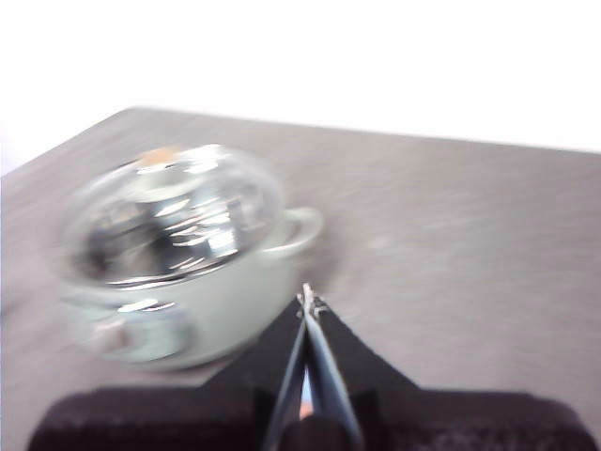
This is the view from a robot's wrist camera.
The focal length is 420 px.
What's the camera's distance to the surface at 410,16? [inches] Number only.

28.0

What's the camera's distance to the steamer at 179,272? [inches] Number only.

14.5

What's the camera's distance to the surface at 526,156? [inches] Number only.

28.3

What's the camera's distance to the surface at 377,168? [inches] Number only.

29.0

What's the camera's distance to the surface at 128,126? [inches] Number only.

39.1

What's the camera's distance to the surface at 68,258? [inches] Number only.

16.5

